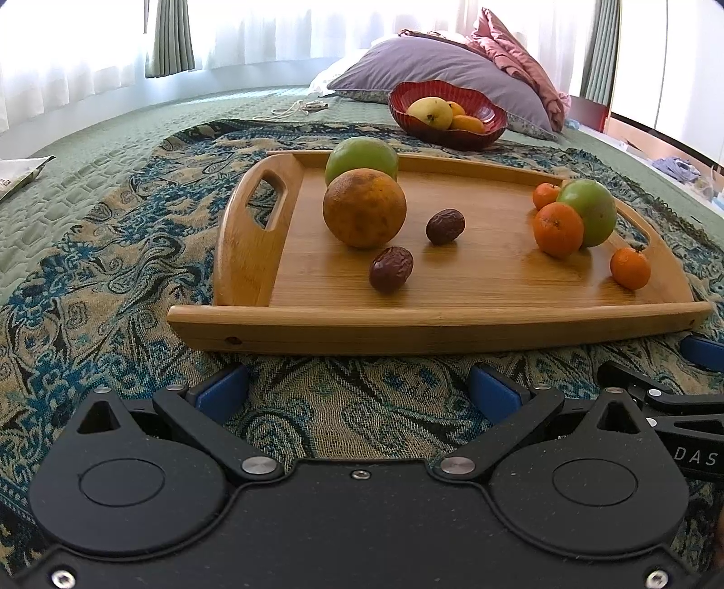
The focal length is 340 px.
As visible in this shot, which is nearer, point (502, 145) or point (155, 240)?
point (155, 240)

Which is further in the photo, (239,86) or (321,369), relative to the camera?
(239,86)

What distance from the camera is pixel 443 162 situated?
344mm

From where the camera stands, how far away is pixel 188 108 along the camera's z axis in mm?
974

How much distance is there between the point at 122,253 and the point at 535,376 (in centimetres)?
29.2

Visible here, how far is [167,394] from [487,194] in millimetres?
321

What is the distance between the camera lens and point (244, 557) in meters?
0.04

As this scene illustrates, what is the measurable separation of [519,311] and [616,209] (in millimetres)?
166

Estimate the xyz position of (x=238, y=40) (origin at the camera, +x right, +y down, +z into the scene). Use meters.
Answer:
(-0.602, -1.215, 1.265)

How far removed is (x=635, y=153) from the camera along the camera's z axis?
3.008 ft

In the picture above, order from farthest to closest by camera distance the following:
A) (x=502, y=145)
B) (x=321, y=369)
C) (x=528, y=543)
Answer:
(x=502, y=145)
(x=321, y=369)
(x=528, y=543)

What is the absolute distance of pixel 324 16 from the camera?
1.22 metres

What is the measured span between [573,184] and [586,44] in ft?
6.01

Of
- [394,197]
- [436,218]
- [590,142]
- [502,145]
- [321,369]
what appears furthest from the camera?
[590,142]

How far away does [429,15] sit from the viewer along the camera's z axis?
1.19 meters

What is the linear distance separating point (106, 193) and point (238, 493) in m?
0.44

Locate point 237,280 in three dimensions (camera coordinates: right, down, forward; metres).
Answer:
(-0.061, -0.003, 0.161)

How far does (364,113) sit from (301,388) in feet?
2.46

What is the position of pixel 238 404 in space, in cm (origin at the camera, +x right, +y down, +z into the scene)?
(-4.8, 4.7, 12.3)

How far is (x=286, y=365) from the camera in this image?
0.15 meters

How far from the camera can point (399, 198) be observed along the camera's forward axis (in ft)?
0.66

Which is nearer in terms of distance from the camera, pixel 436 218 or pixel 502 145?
pixel 436 218

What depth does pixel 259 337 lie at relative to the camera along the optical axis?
143mm
